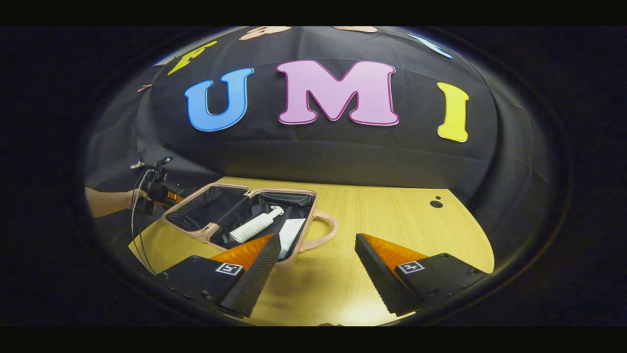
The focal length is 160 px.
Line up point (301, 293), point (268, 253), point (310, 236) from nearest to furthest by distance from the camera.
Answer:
point (268, 253), point (301, 293), point (310, 236)

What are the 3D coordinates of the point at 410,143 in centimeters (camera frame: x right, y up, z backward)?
(32.4, 14.2, -44.1)

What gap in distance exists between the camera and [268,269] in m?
0.100

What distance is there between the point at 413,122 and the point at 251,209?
625 millimetres

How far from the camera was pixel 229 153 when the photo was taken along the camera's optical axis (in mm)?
585

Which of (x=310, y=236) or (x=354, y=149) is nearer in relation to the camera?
(x=310, y=236)

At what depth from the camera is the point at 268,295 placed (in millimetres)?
222

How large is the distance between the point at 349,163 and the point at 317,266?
39.4cm

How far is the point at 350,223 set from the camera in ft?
1.395

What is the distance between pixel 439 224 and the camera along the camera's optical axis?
0.361 metres

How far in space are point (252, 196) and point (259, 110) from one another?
33.7cm

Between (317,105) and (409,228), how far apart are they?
505 mm

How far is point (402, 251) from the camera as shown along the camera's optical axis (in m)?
0.096

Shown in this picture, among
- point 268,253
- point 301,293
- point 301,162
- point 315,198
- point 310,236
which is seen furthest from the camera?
point 301,162

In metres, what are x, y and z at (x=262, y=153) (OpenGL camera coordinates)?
(-0.201, 0.120, -0.567)

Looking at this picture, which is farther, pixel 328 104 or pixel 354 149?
pixel 354 149

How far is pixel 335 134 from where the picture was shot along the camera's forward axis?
47.5 centimetres

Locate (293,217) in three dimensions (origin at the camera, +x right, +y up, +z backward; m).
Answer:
(-0.062, -0.125, -0.446)

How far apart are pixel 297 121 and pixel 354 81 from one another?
236 mm

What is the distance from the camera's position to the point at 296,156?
557 millimetres

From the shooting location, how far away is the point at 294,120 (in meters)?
0.463

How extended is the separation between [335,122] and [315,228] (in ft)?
1.197

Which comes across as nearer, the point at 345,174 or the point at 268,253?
the point at 268,253
